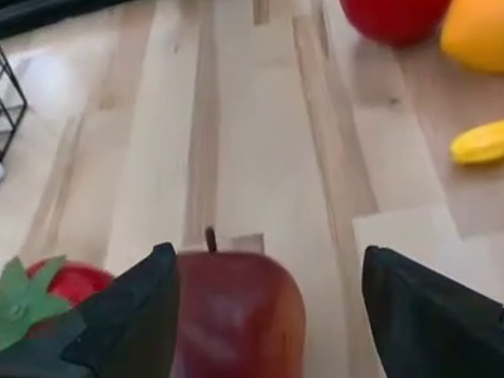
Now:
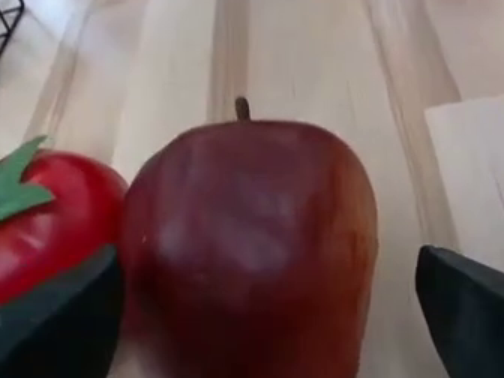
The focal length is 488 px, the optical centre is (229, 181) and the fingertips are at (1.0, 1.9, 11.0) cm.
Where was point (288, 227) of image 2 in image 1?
[239, 335]
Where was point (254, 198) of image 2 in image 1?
[216, 314]
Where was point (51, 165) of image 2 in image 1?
[69, 277]
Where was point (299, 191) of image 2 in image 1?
[247, 309]
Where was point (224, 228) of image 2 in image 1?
[196, 337]
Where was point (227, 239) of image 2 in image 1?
[198, 344]
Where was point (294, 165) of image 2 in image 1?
[245, 289]
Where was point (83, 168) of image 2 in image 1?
[92, 281]
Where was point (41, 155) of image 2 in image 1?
[61, 269]
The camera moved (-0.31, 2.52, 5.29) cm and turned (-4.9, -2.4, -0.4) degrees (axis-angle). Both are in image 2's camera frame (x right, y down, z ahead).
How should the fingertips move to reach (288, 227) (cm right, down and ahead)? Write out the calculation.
Same point in image 1: (239, 335)
Lens distortion: small
With the camera's turn undone = (239, 335) rotated by (4.9, 2.4, 0.4) degrees = (258, 291)
Disparity in y = 291 - 227 = 64 px
Pixels from centre = 291 - 181 = 110 px
Depth = (focal length * move down - pixels from centre * move ahead) / disparity = (488 * 2.52 - 110 * 5.29) / 64 = (1229.76 - 581.9) / 64 = 647.86 / 64 = 10.1 cm
Right of the camera = (x - centre x) * depth / focal length = (288 - 229) * 10.1 / 488 = 1.2 cm
Down from the camera = (y - centre y) * depth / focal length = (227 - 181) * 10.1 / 488 = 1.0 cm
Offset = (right, down, depth) - fingertips = (1.2, 1.0, 10.1) - (1.0, 1.9, 11.0) = (0.2, -0.9, -0.9) cm
Between the fingers? maybe
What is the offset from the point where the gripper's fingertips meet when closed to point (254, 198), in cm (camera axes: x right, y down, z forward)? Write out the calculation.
Same point in image 1: (216, 314)
Lens distortion: small
With the camera's turn undone = (216, 314) rotated by (4.9, 2.4, 0.4) degrees = (236, 270)
Disparity in y = 270 - 198 = 72 px
Pixels from centre = 270 - 181 = 89 px
Depth = (focal length * move down - pixels from centre * move ahead) / disparity = (488 * 2.52 - 89 * 5.29) / 72 = (1229.76 - 470.81) / 72 = 758.95 / 72 = 10.5 cm
Right of the camera = (x - centre x) * depth / focal length = (254 - 229) * 10.5 / 488 = 0.5 cm
Down from the camera = (y - centre y) * depth / focal length = (198 - 181) * 10.5 / 488 = 0.4 cm
Offset = (right, down, depth) - fingertips = (0.5, 0.4, 10.5) - (1.0, 1.9, 11.0) = (-0.5, -1.5, -0.5) cm
Between the fingers? maybe
